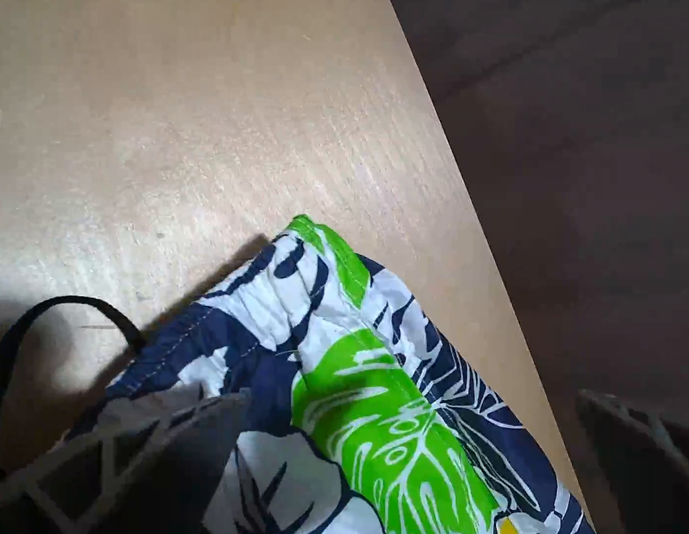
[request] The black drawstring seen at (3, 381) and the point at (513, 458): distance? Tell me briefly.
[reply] Approximately 23.2 centimeters.
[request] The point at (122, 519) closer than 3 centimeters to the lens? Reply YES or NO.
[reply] NO.
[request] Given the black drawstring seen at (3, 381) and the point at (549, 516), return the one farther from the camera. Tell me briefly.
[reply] Probably the point at (549, 516).
